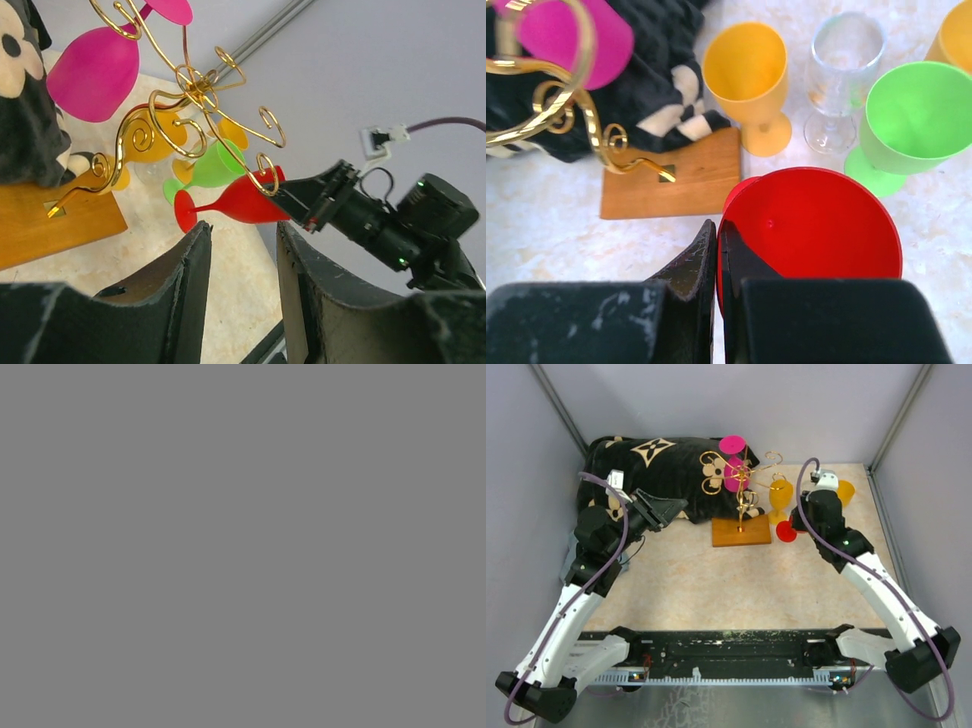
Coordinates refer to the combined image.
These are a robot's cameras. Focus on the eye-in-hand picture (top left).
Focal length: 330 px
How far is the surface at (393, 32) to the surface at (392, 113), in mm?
approx 186mm
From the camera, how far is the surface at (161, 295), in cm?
I'd say 6.9cm.
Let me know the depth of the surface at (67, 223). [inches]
About 18.6in from the camera.
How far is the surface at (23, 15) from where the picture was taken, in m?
Approximately 0.397m.
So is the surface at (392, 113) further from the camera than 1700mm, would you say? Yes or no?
no
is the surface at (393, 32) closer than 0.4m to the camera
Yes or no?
no
